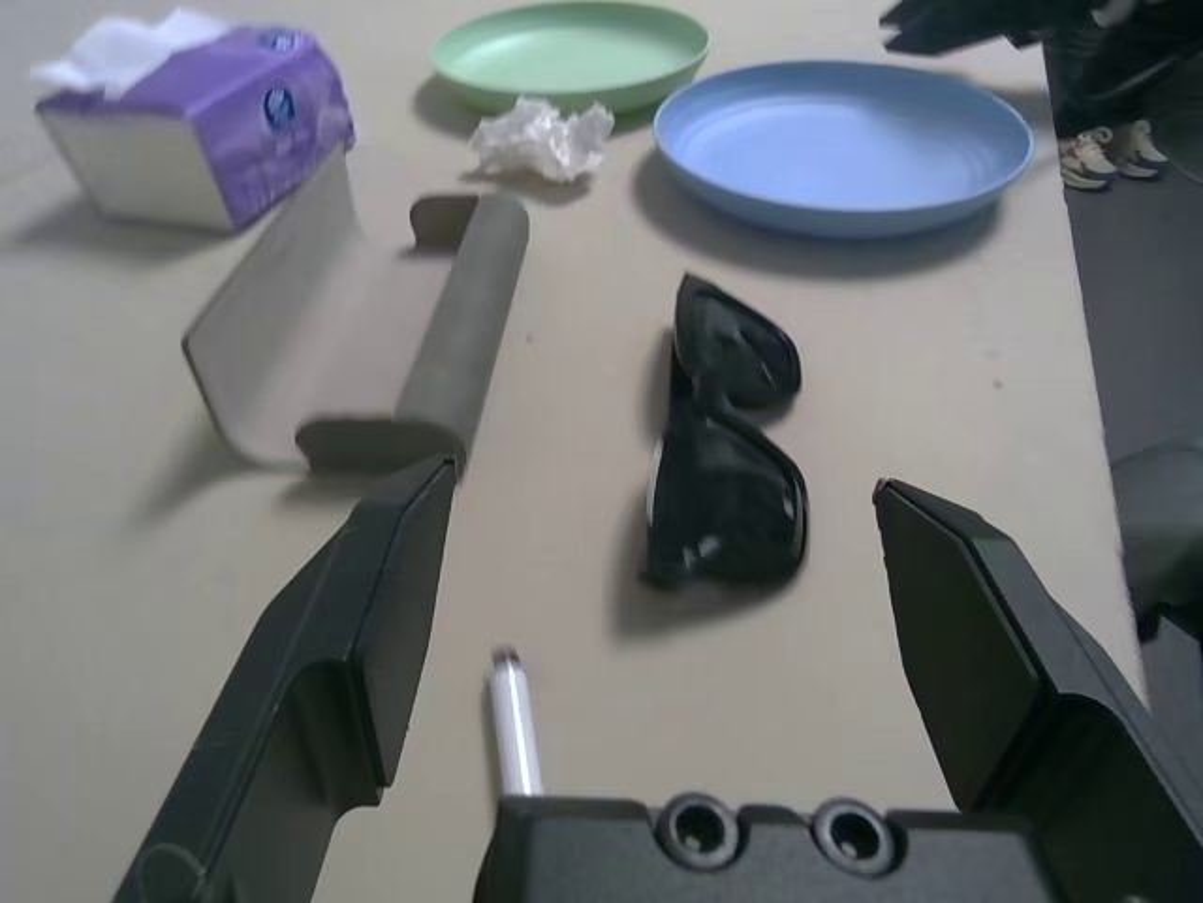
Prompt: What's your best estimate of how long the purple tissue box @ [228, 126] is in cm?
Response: Approx. 15.0 cm.

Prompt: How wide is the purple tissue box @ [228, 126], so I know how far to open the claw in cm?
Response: Approx. 9.2 cm.

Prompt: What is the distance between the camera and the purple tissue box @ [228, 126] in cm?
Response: Approx. 36.5 cm.

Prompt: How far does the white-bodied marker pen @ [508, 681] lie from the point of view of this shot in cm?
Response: Approx. 20.3 cm.

